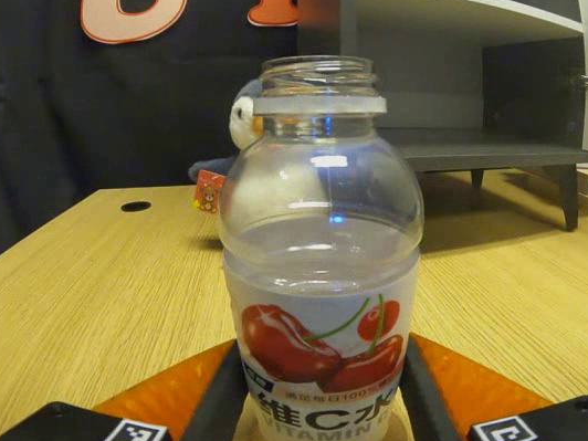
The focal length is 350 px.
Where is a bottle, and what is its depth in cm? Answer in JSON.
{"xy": [323, 202], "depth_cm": 9.2}
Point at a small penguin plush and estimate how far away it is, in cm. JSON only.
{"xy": [244, 125], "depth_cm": 33.8}
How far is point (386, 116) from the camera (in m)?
0.570
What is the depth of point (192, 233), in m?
0.468
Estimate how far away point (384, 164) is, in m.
0.096
